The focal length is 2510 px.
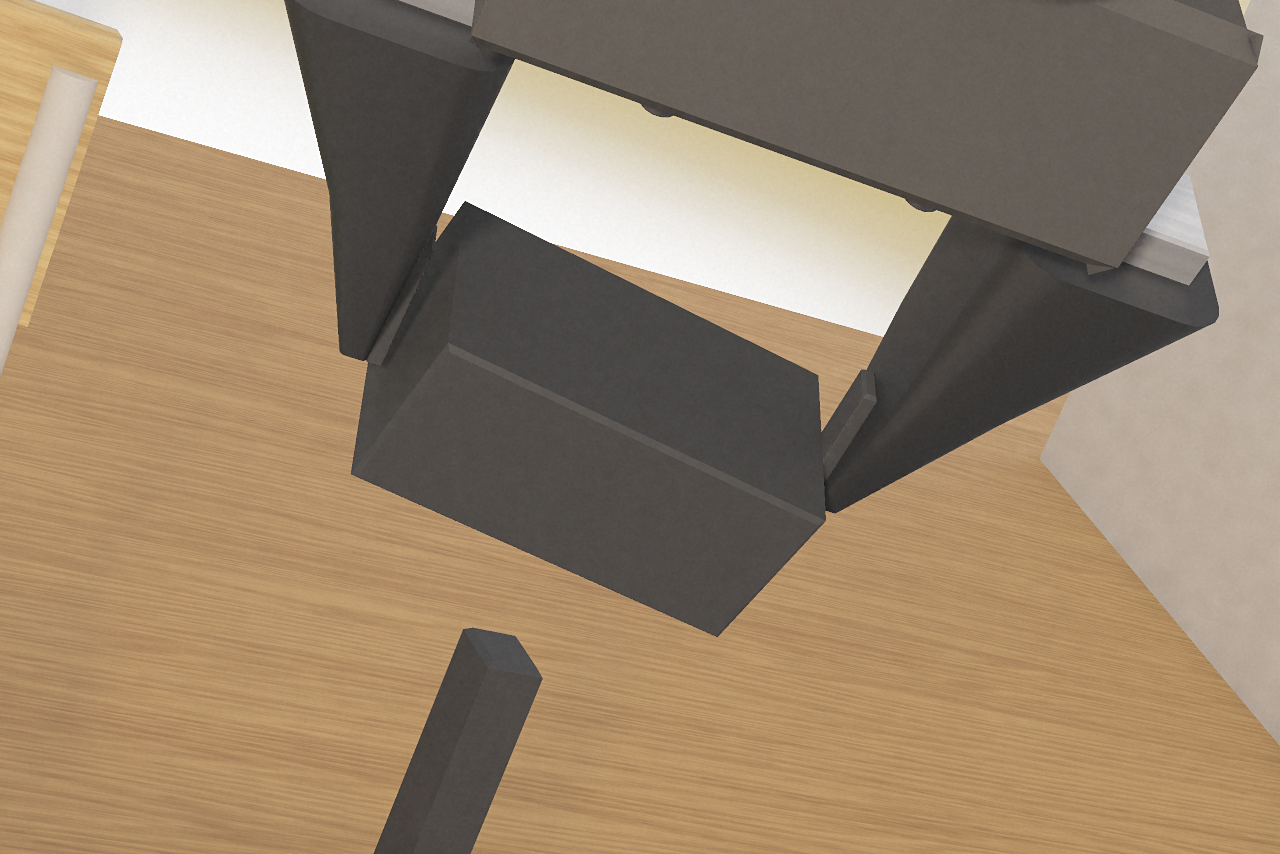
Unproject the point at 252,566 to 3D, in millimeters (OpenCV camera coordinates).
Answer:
(-477, 172, 3088)

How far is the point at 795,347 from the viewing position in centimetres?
532.0

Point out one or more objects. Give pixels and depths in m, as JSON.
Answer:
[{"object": "block", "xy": [594, 425], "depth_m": 0.326}]

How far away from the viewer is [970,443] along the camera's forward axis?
5.119m

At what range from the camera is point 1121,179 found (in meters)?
0.289

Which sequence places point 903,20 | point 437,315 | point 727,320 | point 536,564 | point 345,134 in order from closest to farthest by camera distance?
point 903,20, point 345,134, point 437,315, point 536,564, point 727,320

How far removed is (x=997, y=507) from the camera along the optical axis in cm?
472.6

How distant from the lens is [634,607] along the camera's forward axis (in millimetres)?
3470

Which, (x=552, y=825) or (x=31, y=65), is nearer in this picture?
(x=31, y=65)

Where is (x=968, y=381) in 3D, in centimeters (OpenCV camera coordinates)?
(4.2, -0.6, 32.4)

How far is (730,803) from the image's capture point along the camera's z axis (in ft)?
9.757

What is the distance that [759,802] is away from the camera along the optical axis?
300.9cm

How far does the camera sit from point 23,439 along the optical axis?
318.8 centimetres

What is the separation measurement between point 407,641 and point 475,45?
2804 millimetres

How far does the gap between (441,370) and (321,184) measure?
480.1cm

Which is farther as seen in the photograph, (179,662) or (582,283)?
(179,662)

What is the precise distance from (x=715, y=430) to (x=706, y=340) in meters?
0.018

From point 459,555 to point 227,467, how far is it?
13.12 inches
